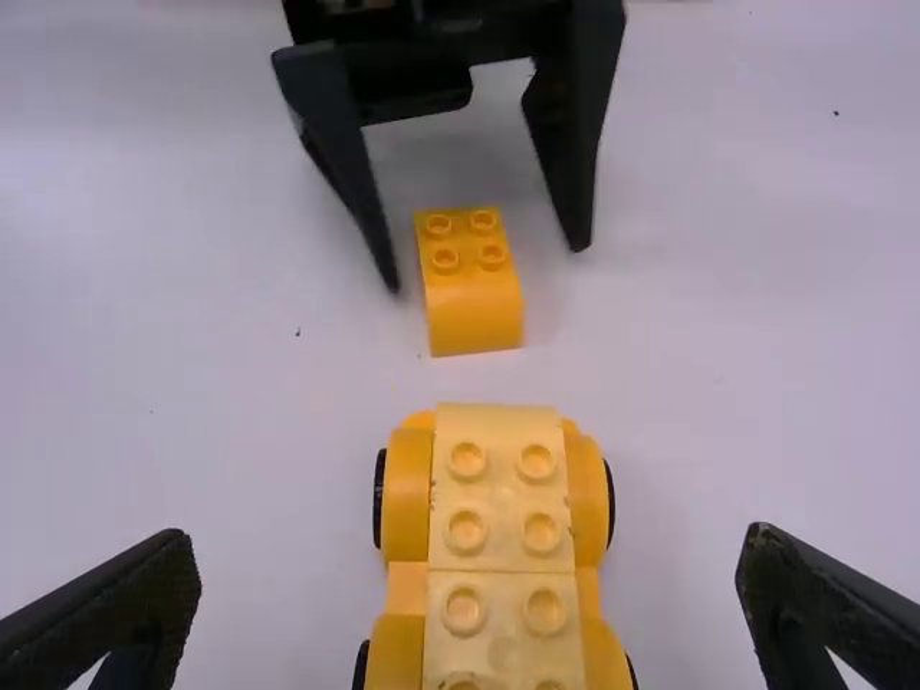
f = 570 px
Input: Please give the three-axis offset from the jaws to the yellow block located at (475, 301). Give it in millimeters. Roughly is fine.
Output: 3 to the right, then 6 up, then 104 forward
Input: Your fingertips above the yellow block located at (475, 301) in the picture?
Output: no
